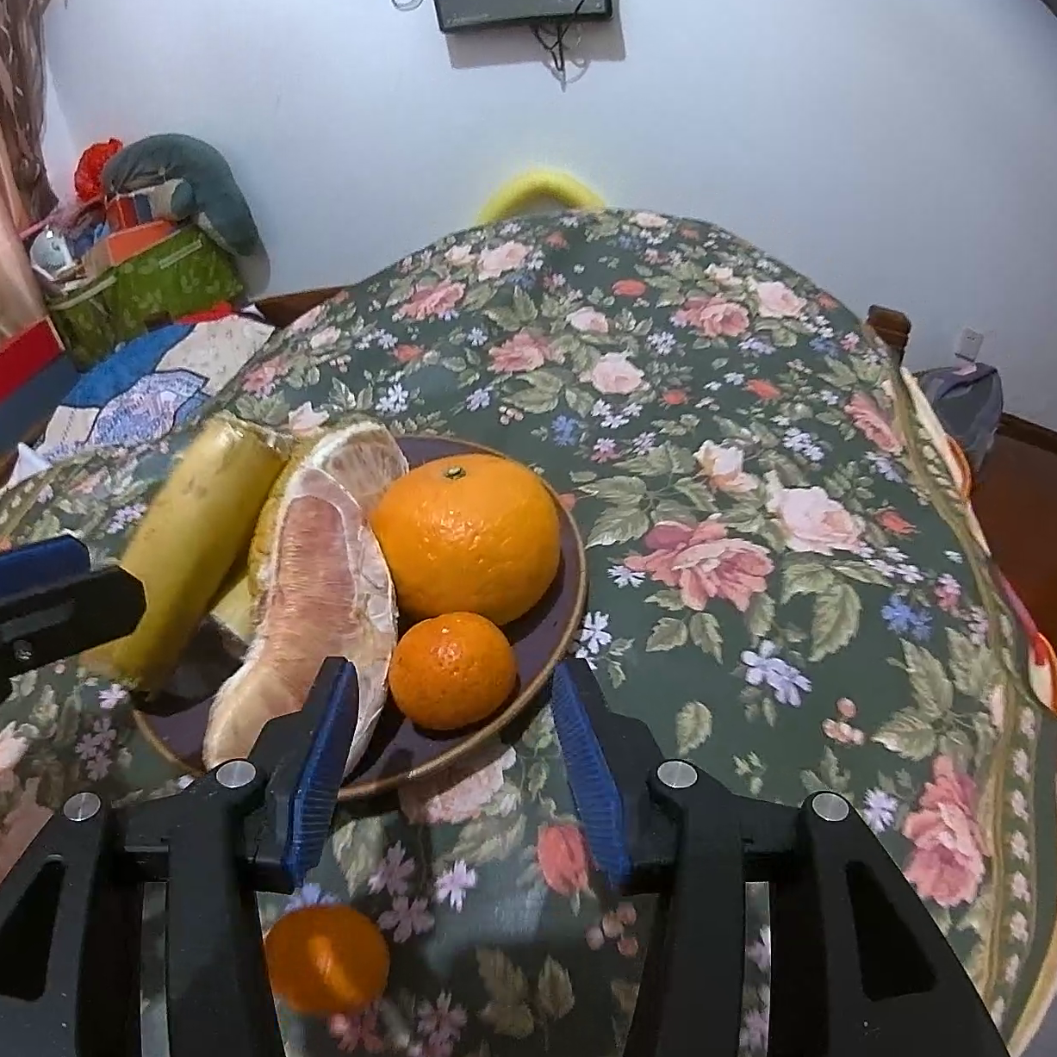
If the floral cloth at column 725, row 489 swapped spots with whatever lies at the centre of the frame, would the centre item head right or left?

right

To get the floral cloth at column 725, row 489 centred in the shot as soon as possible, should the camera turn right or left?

right

